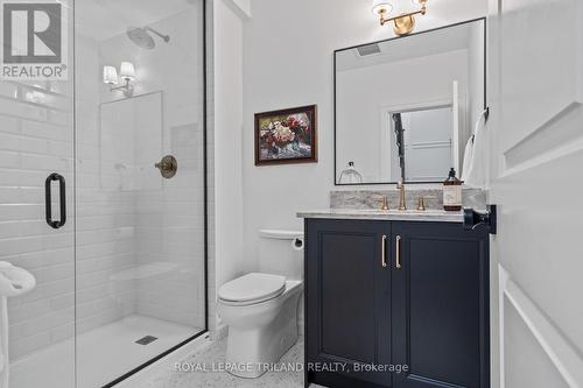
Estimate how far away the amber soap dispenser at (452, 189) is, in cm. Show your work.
Endpoints: (452, 167), (452, 211)
True span: about 23.3 cm
Apparent span = 211 - 167 = 44 px
Focal length: about 310 px
Distance from the camera = focal length * true span / apparent span = 310 * 23.3 / 44 = 164.2 cm
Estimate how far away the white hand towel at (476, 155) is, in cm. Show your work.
Endpoints: (481, 114), (479, 187)
True span: about 37.2 cm
Apparent span = sqrt((481 - 479)^2 + (187 - 114)^2) = 73 px
Distance from the camera = focal length * true span / apparent span = 310 * 37.2 / 73 = 158.0 cm
